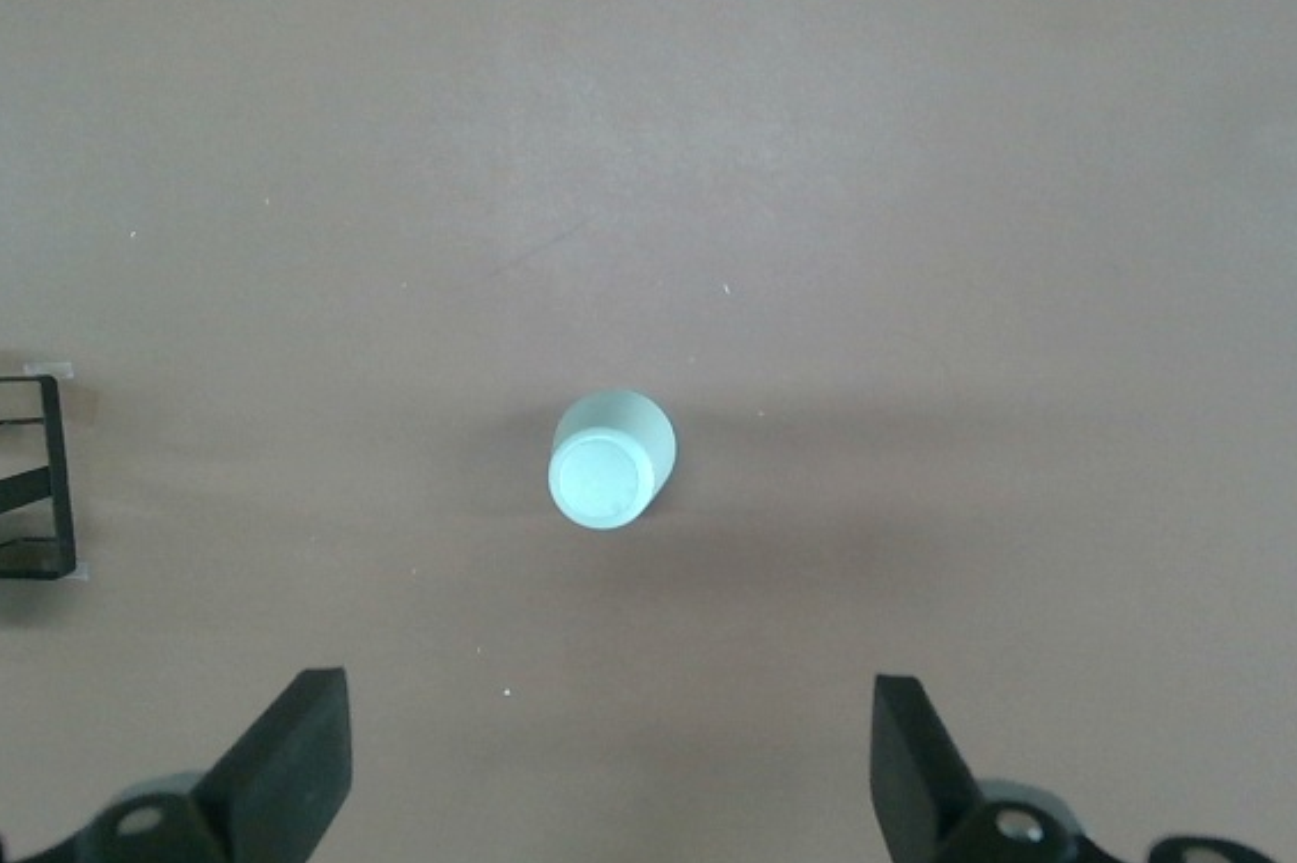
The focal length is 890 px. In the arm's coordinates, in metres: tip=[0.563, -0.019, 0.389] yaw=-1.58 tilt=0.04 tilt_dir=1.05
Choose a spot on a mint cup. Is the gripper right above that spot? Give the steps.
Mint cup: at (609, 462)
Spot straight below the gripper: (676, 408)
Offset right in the picture: about -0.033 m
Offset up in the picture: about -0.016 m
Picture right, in the arm's axes = (cos(yaw), sin(yaw)) = (cos(-1.58), sin(-1.58)) = (-0.009, -1.000)
Picture up, in the arm's axes = (-sin(yaw), cos(yaw)) = (1.000, -0.009)
Move = offset right * picture right + offset up * picture up = -0.033 * (-0.009, -1.000) + (-0.016) * (1.000, -0.009) = (-0.016, 0.033) m
Target = tip + move = (0.563, -0.019) + (-0.016, 0.033) = (0.547, 0.014) m
Length of the move = sqrt((-0.016)^2 + 0.033^2) = 0.037 m
Lined up (within 0.02 m)? 0.037 >= 0.02, so no
